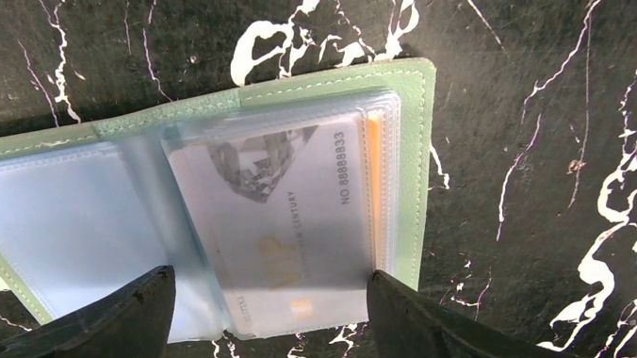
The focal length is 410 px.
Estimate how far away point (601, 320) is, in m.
0.209
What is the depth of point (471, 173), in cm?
14.9
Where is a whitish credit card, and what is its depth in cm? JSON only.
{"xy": [272, 186], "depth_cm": 12.4}
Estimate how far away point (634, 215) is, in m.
0.167
